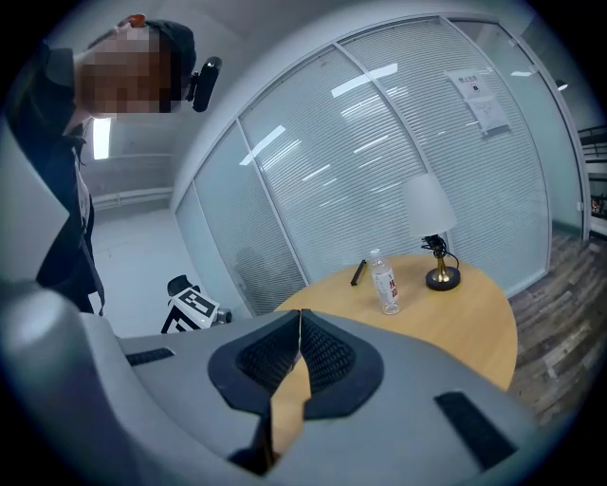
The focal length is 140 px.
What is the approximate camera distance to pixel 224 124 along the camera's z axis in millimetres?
1194

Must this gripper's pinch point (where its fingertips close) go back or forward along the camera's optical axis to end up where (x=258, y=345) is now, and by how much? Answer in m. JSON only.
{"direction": "back", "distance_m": 0.041}

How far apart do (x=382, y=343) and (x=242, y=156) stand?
1592 millimetres

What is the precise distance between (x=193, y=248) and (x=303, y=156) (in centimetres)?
230.6

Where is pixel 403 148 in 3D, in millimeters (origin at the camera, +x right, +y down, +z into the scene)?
(612, -571, 678)

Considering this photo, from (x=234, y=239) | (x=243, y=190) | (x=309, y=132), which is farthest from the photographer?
(x=234, y=239)

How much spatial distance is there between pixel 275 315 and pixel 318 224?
99.7cm

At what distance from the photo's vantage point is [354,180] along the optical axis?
0.87 meters

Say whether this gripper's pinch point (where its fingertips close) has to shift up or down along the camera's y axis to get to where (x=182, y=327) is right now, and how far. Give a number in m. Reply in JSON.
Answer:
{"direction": "down", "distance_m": 0.054}

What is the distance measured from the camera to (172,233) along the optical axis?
7.014ft

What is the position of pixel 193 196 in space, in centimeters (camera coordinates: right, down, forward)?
(-161.2, -67.3, 174.1)

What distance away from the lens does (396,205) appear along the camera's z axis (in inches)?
31.21

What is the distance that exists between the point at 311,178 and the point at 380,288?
2.851 feet

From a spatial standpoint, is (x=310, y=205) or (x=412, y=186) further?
(x=310, y=205)

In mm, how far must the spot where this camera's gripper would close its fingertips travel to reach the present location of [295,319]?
10

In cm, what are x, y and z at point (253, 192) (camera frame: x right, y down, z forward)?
(-46.3, -46.5, 125.8)

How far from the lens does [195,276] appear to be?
7.393 ft

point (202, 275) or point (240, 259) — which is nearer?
point (240, 259)

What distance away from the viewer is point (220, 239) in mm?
1651

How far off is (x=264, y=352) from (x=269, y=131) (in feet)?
4.66

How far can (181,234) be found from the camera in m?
2.22

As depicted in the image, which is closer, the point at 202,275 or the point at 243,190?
the point at 243,190

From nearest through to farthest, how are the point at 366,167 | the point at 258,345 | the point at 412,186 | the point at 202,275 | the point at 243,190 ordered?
the point at 258,345, the point at 412,186, the point at 366,167, the point at 243,190, the point at 202,275

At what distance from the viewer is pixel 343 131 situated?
2.644 ft

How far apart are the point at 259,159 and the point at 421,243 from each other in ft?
4.66

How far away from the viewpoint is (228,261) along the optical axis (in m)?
1.69

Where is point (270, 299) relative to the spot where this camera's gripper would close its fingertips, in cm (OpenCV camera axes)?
(-36.0, 59.4, 142.2)
